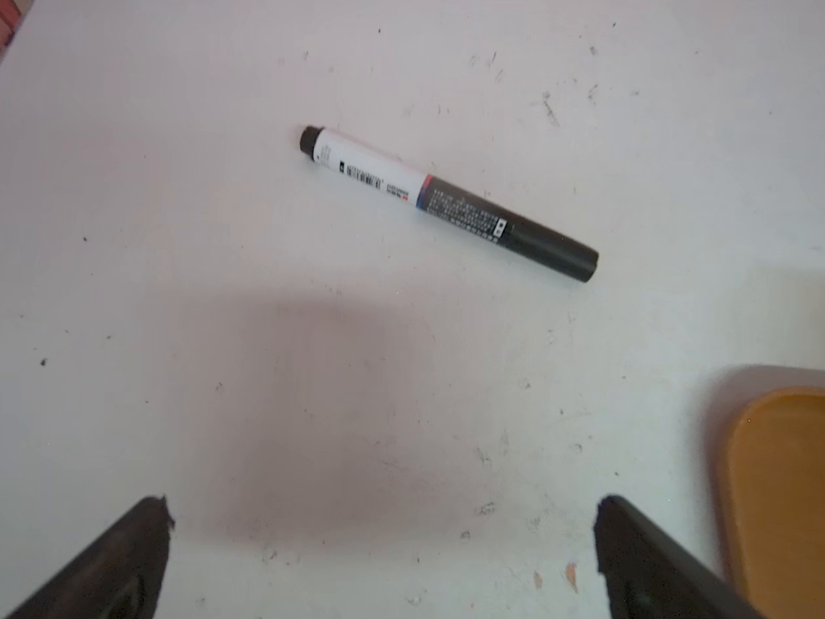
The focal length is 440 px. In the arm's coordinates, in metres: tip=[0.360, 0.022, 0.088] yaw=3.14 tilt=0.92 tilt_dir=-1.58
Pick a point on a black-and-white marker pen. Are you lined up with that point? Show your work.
Black-and-white marker pen: pixel (450, 202)
Going straight down, the gripper lands at: (374, 522)
Offset right in the image ≈ 0.035 m
Offset up in the image ≈ 0.118 m
Image right, in the arm's axes = (cos(yaw), sin(yaw)) = (cos(3.14), sin(3.14)) = (-1.000, 0.002)
Image up, in the arm's axes = (-sin(yaw), cos(yaw)) = (-0.002, -1.000)
Move = offset right * image right + offset up * image up = 0.035 * (-1.000, 0.002) + 0.118 * (-0.002, -1.000) = (-0.035, -0.118) m
New position = tip + move = (0.360, 0.022) + (-0.035, -0.118) = (0.325, -0.096) m
Length of the move = sqrt((-0.035)^2 + (-0.118)^2) = 0.123 m
Lined up (within 0.02 m)? 0.123 >= 0.02, so no
